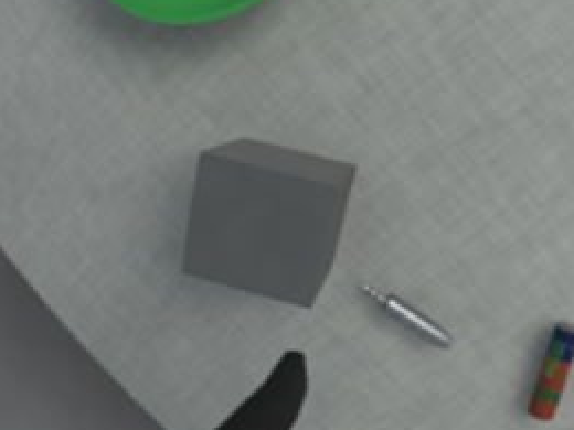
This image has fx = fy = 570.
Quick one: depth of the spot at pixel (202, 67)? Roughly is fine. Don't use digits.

Twenty-six centimetres

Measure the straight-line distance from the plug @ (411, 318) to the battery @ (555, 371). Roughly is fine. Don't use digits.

Seven centimetres

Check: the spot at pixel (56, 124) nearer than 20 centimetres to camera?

No

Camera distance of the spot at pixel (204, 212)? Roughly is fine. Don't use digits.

Twenty-two centimetres

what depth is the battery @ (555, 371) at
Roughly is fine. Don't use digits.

Twenty-four centimetres

